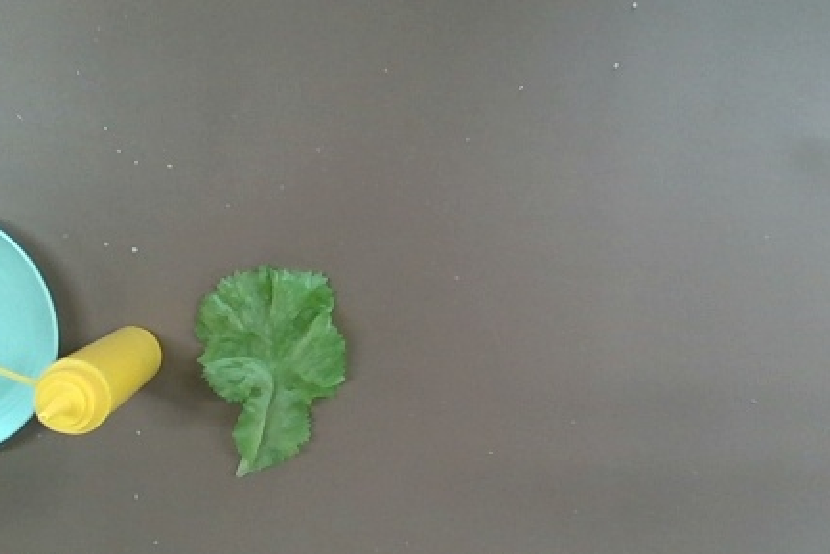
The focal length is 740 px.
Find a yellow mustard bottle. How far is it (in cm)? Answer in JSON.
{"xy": [87, 384], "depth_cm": 45.1}
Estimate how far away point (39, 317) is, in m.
0.579
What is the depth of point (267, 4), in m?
0.559
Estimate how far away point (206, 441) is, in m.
0.604
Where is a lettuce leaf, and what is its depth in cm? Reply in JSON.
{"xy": [275, 344], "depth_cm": 57.9}
